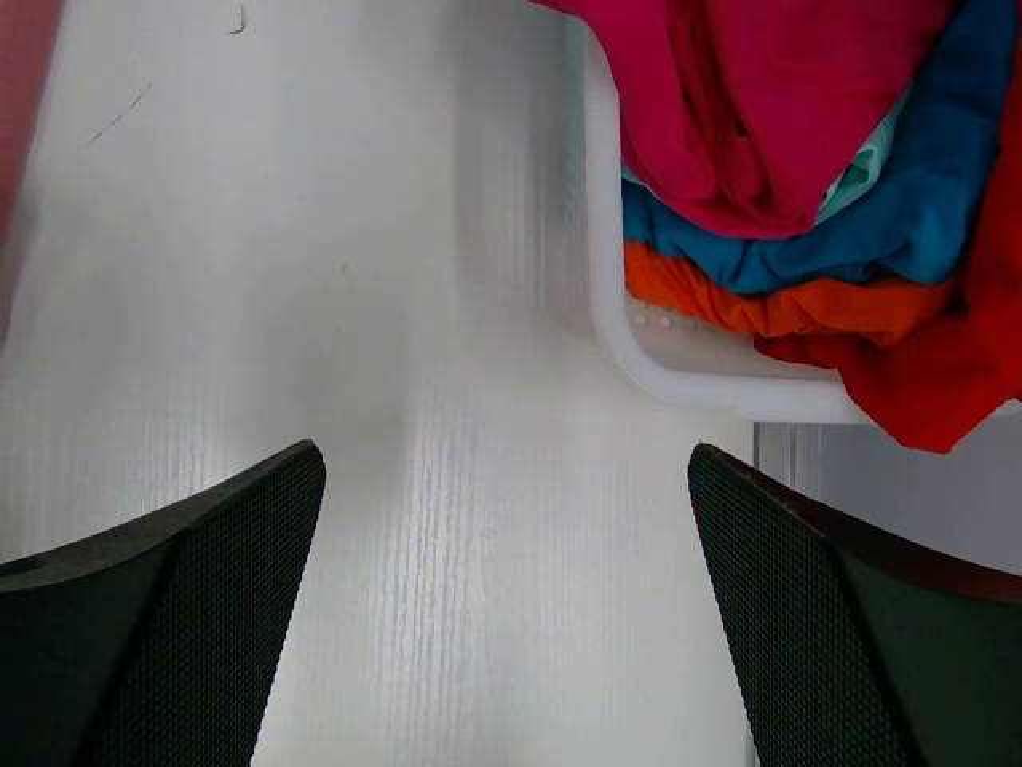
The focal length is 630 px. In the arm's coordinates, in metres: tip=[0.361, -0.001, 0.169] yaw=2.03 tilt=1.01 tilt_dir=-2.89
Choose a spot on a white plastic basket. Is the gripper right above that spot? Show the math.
White plastic basket: pixel (754, 384)
Where the gripper would land: (401, 452)
Offset right in the image ≈ 0.119 m
Offset up in the image ≈ 0.027 m
Image right, in the arm's axes = (cos(yaw), sin(yaw)) = (cos(2.03), sin(2.03)) = (-0.443, 0.896)
Image up, in the arm's axes = (-sin(yaw), cos(yaw)) = (-0.896, -0.443)
Move = offset right × image right + offset up × image up = 0.119 × (-0.443, 0.896) + 0.027 × (-0.896, -0.443) = (-0.077, 0.095) m
New position = tip + move = (0.361, -0.001) + (-0.077, 0.095) = (0.284, 0.094) m
Length of the move = √((-0.077)² + 0.095²) = 0.122 m
Lined up (within 0.02 m)? 0.122 ≥ 0.02, so no
